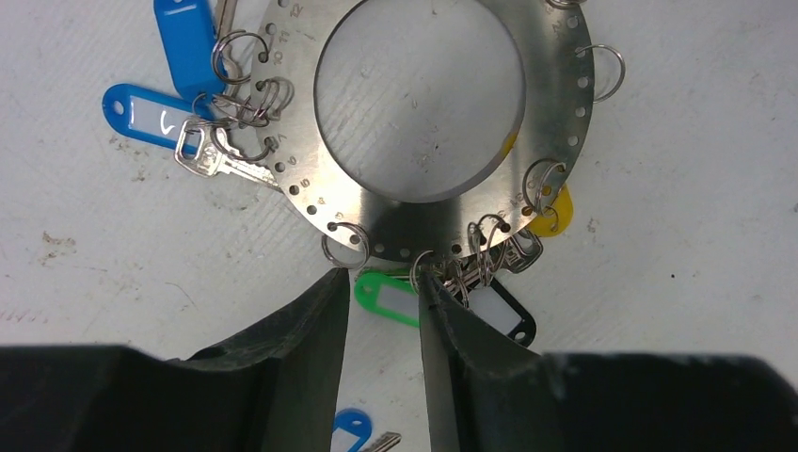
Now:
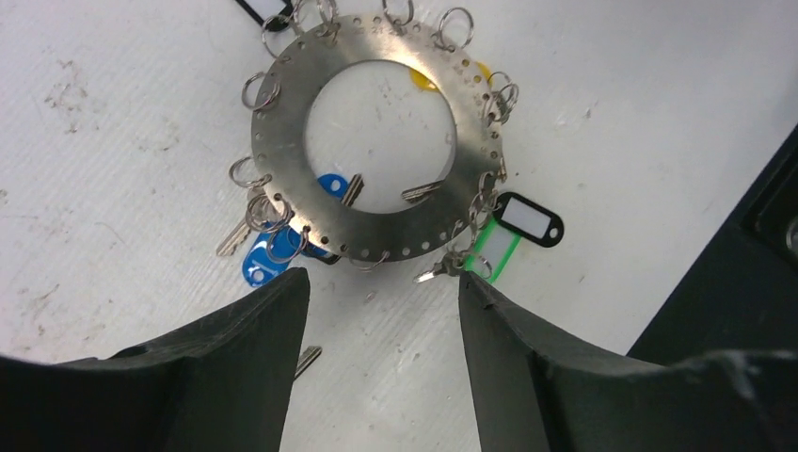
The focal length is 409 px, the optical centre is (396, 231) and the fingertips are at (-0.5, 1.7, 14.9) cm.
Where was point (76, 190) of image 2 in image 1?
[146, 245]
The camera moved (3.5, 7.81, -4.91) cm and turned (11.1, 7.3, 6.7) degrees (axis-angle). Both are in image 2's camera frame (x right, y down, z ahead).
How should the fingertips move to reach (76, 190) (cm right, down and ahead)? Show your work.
Match in image 1: (146, 245)
Lens distortion: small
With the camera's turn undone = (146, 245) rotated by (-11.1, -7.3, -6.7) degrees = (66, 368)
Shift in y = 368 - 190 = 178 px
Pixels from centre = 368 - 231 = 137 px
Depth = (focal length * move down - pixels from centre * move ahead) / shift = (409 * 7.81 - 137 * (-4.91)) / 178 = (3194.29 - (-672.67)) / 178 = 3866.96 / 178 = 21.7 cm
Right of the camera: about -17.3 cm
Down from the camera: about -2.2 cm
From the fingertips = (right, down, depth) - fingertips = (-17.3, -2.2, 21.7) - (-0.5, 1.7, 14.9) = (-16.8, -3.9, 6.8) cm
Between the fingers? no
